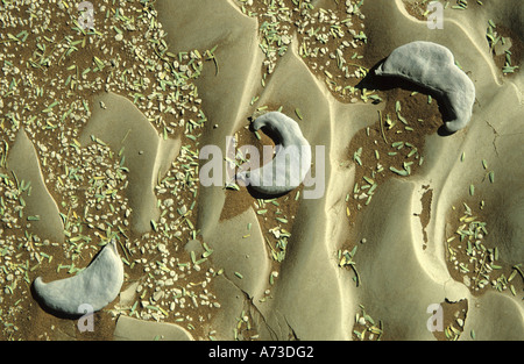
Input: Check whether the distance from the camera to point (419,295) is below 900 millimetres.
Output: yep
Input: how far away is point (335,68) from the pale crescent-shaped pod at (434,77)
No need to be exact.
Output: 80 millimetres
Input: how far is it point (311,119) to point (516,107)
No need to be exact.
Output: 167 millimetres
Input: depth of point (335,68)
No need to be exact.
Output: 578 millimetres
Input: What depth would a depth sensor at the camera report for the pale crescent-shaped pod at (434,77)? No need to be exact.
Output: 563 millimetres
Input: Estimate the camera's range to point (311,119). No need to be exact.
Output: 574 millimetres
